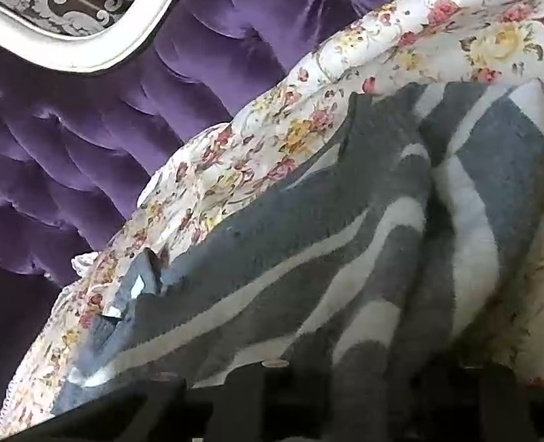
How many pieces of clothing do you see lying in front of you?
I can see one piece of clothing.
Depth-wise, which is further back, the surface at (x=446, y=315) or the surface at (x=5, y=159)?
The surface at (x=5, y=159) is farther.
In this picture, how far from the camera is the surface at (x=463, y=143)?
I'd estimate 6.5 in.
The surface at (x=298, y=262) — depth?
Maybe 7.3 in.
the depth at the sweater located at (x=311, y=249)?
It's roughly 7.4 in from the lens.
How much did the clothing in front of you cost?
Can't tell from a photo
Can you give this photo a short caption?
Striped garment on a bed
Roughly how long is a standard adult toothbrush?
About 19 cm
